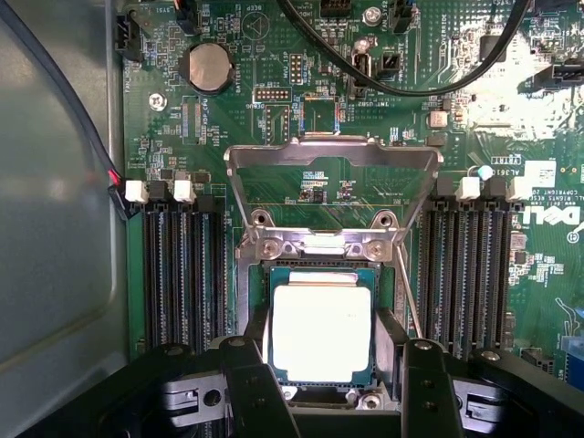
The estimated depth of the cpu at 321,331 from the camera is 6.2 in.
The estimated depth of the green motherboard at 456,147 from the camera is 6.3 in.
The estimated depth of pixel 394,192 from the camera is 6.4 in.
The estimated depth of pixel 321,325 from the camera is 6.2 in.
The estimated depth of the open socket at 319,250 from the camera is 6.3 in.
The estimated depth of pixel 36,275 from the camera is 4.6 in.
